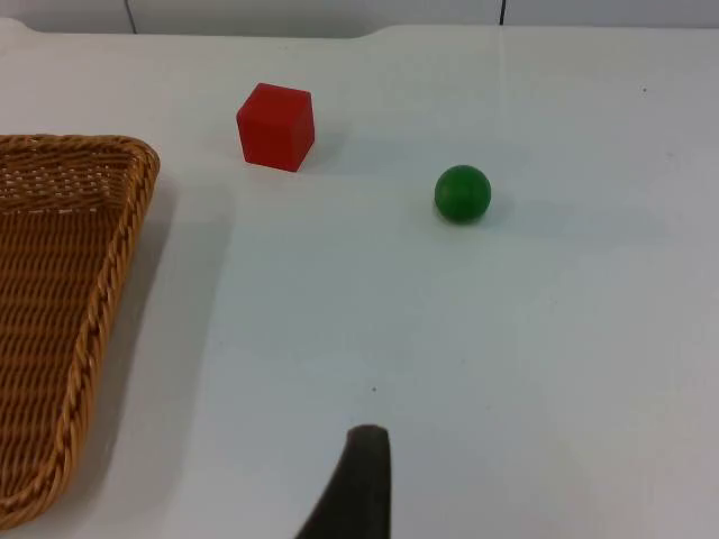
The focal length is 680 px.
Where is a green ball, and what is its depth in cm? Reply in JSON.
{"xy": [461, 194], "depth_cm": 51.5}
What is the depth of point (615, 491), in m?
0.39
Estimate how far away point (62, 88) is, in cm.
67.2
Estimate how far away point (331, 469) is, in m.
0.41
